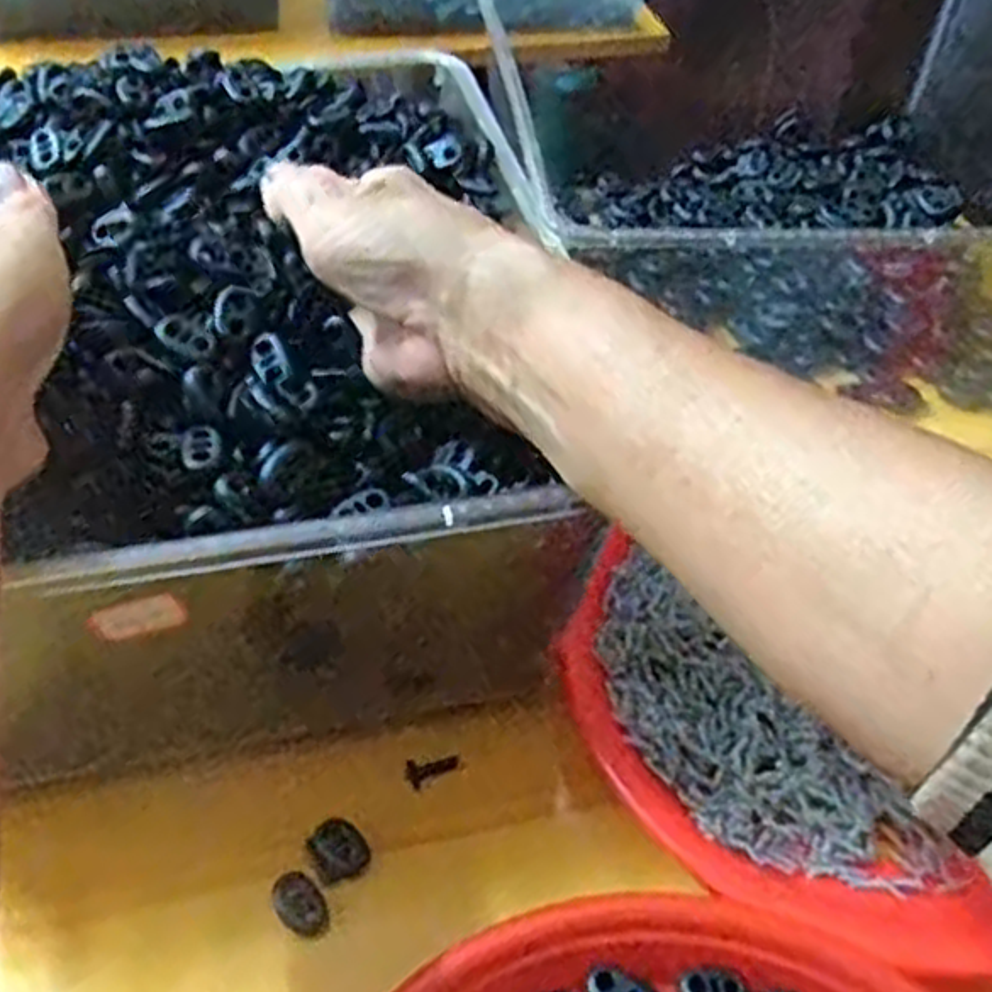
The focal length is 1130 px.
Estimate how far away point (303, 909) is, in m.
0.372
